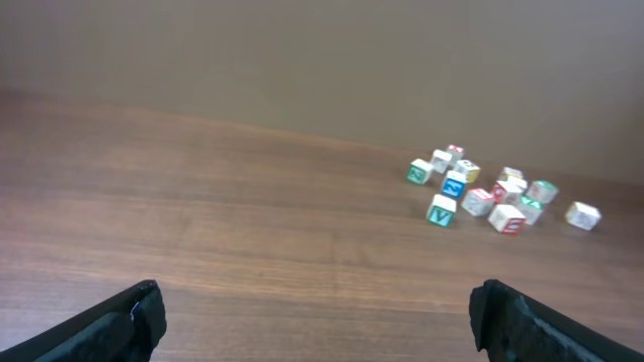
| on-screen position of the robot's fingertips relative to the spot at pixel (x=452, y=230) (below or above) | Below |
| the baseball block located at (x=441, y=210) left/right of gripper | Right |
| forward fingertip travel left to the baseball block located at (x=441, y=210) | 31.3 cm |
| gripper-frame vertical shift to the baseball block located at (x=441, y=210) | Down by 15.9 cm |
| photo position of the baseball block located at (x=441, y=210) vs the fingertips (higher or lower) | Higher |
